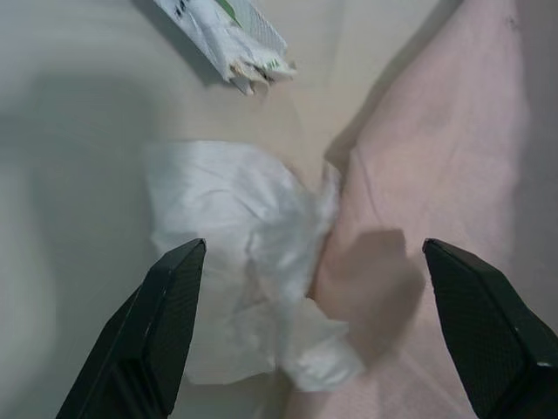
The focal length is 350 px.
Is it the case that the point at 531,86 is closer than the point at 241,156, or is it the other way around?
the point at 241,156

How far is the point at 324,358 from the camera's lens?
0.11m

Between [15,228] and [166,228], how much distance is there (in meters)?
0.05

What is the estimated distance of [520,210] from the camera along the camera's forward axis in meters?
0.13

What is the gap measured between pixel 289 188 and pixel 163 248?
0.05 meters

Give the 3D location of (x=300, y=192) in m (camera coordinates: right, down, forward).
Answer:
(0.007, -0.005, 0.123)

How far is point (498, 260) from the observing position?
12.1 centimetres

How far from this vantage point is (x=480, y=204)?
12.9 centimetres

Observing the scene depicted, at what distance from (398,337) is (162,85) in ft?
0.40

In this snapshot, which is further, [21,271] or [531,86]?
[531,86]

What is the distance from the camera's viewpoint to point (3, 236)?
0.364 ft

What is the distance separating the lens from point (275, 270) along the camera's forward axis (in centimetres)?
11.2

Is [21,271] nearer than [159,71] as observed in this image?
Yes

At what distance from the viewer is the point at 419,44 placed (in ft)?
0.53

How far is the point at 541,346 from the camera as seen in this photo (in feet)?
0.21

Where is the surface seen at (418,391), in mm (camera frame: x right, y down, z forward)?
(41, 55, 105)

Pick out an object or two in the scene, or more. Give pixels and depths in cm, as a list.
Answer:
- crumpled white tissue (249, 262): 11.1 cm

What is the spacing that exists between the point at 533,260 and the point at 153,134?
0.14 meters
